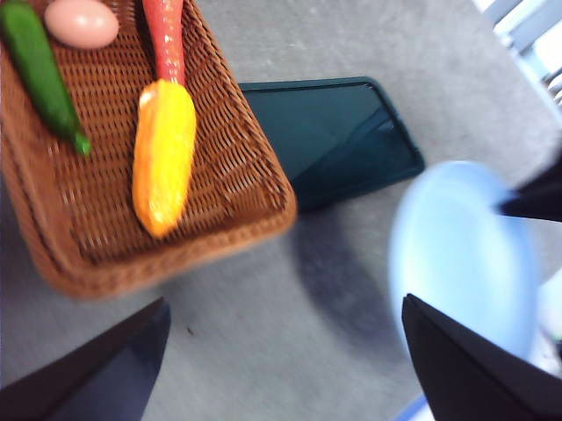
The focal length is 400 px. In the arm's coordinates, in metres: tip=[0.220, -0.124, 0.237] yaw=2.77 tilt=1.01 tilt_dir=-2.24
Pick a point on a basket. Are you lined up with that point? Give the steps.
Basket: pixel (61, 236)
Going straight down, the gripper lands at: (162, 404)
Error right in the picture ~ -0.090 m
Error up in the picture ~ 0.091 m
Picture right, in the arm's axes = (cos(yaw), sin(yaw)) = (cos(2.77), sin(2.77)) = (-0.932, 0.363)
Picture up, in the arm's axes = (-sin(yaw), cos(yaw)) = (-0.363, -0.932)
Move = error right * picture right + error up * picture up = -0.090 * (-0.932, 0.363) + 0.091 * (-0.363, -0.932) = (0.051, -0.117) m
Goal = tip + move = (0.220, -0.124) + (0.051, -0.117) = (0.271, -0.241) m
Length of the move = sqrt(0.051**2 + (-0.117)**2) = 0.128 m
Lined up (within 0.02 m)? 0.128 >= 0.02, so no
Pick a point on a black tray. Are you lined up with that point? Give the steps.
Black tray: pixel (339, 132)
Going straight down, the gripper lands at: (162, 404)
Error right in the picture ~ 0.164 m
Error up in the picture ~ 0.317 m
Picture right, in the arm's axes = (cos(yaw), sin(yaw)) = (cos(2.77), sin(2.77)) = (-0.932, 0.363)
Picture up, in the arm's axes = (-sin(yaw), cos(yaw)) = (-0.363, -0.932)
Move = error right * picture right + error up * picture up = 0.164 * (-0.932, 0.363) + 0.317 * (-0.363, -0.932) = (-0.268, -0.236) m
Goal = tip + move = (0.220, -0.124) + (-0.268, -0.236) = (-0.048, -0.360) m
Length of the move = sqrt((-0.268)**2 + (-0.236)**2) = 0.357 m
Lined up (within 0.02 m)? 0.357 >= 0.02, so no
